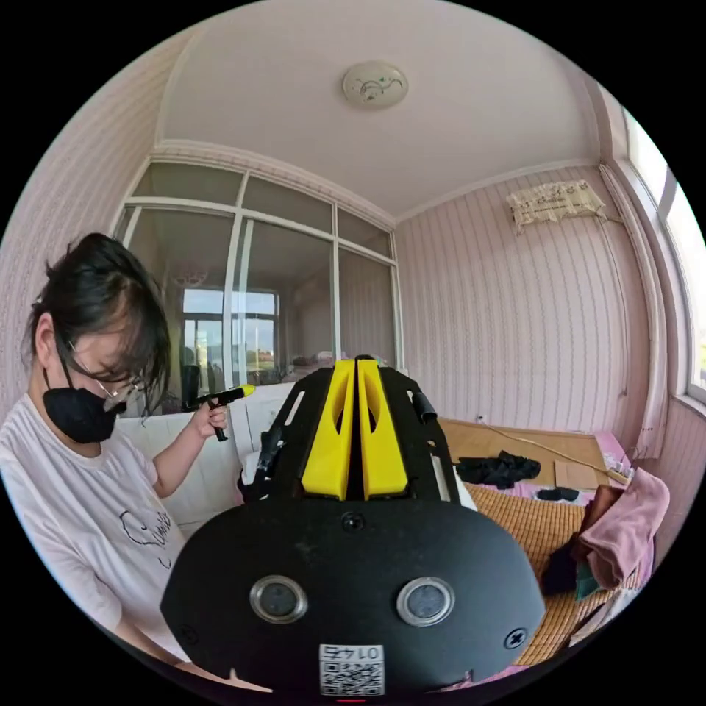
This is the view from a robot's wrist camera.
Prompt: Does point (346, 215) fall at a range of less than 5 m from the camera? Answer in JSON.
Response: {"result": true}

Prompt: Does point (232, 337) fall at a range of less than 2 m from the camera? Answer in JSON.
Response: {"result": true}

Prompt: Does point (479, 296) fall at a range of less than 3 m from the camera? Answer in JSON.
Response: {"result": true}

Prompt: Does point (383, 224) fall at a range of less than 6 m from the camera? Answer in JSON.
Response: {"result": true}

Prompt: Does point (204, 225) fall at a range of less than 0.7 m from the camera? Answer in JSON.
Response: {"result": false}

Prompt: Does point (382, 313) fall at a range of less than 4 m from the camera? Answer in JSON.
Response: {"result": true}

